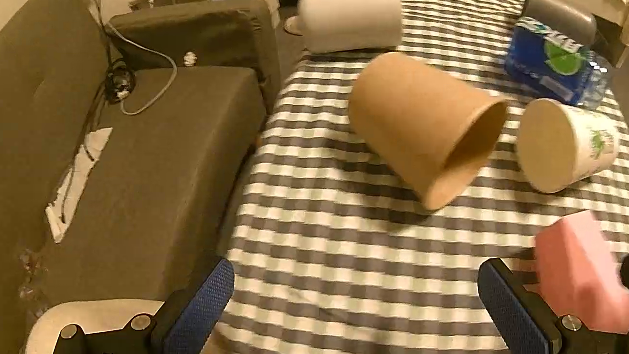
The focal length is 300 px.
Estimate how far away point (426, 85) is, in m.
0.167
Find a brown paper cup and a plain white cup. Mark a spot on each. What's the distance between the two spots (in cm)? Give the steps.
Brown paper cup: pixel (434, 126), depth: about 15.4 cm
Plain white cup: pixel (565, 144), depth: about 16.8 cm
Offset across the image: about 10.4 cm
Depth offset = 16.8 - 15.4 = 1.4 cm
Straight-line distance = sqrt(offset across the image^2 + depth offset^2) = sqrt(10.4^2 + 1.4^2) = 10.5 cm
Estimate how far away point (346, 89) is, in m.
0.275
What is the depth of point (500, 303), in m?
0.086
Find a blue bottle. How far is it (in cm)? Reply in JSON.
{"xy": [544, 59], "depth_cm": 22.2}
